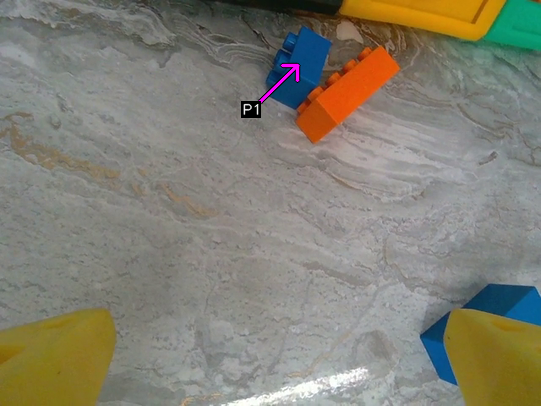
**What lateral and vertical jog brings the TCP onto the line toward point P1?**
right: 0.4 in; up: 2.4 in

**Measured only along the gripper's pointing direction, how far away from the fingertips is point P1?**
5.0 in

